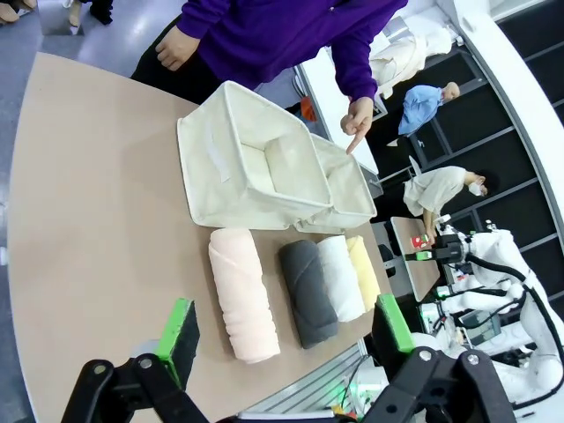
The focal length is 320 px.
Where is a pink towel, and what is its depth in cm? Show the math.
Position in the image: (242, 293)
Edges: (227, 229), (258, 361)
Apparent size = √((258 - 227)² + (361 - 229)²) = 136 px
Real size ≈ 21.4 cm
Depth = focal length · real size / apparent size = 320 · 21.4 / 136 = 50.4 cm
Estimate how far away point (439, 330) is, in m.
1.962
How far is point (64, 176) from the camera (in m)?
0.361
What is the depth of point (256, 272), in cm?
50.3
